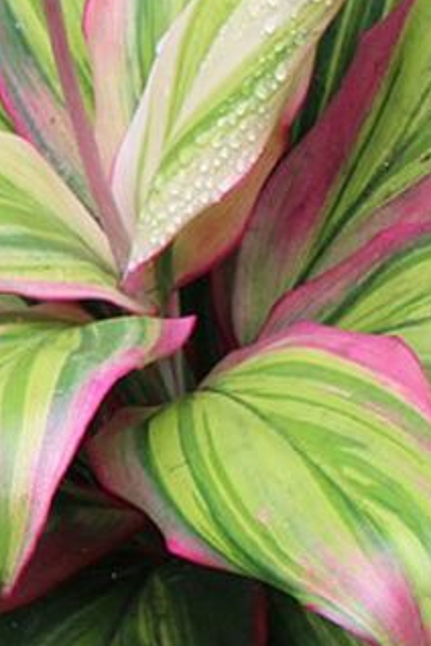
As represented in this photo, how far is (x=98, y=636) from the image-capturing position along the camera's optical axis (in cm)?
74

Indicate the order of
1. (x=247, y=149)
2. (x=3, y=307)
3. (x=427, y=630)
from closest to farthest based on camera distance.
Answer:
(x=427, y=630)
(x=247, y=149)
(x=3, y=307)

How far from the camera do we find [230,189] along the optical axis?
0.66 metres

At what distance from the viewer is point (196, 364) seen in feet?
2.74

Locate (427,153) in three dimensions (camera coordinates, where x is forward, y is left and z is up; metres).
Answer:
(0.75, -0.10, 0.08)

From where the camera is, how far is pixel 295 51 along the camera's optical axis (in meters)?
0.61

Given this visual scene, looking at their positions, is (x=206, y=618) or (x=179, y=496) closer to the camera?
(x=179, y=496)

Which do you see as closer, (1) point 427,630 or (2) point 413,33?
(1) point 427,630

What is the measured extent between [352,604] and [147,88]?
0.80 ft

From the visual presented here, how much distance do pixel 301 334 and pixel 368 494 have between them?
0.10 m

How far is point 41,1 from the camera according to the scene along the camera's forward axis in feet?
2.51

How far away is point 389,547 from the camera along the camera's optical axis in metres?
0.53

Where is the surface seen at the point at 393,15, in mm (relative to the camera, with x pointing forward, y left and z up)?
(772, -84, 145)

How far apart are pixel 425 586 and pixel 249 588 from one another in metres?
0.25

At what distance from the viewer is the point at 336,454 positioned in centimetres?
57

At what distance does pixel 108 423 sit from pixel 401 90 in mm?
214

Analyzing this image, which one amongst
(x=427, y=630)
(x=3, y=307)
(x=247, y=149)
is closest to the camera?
(x=427, y=630)

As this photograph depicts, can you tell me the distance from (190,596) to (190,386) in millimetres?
102

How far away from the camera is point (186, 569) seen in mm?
791

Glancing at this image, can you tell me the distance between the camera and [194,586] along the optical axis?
774 millimetres

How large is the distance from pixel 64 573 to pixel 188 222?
191 millimetres

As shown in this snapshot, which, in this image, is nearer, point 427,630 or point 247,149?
point 427,630

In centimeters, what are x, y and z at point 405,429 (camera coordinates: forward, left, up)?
(57, -7, -4)
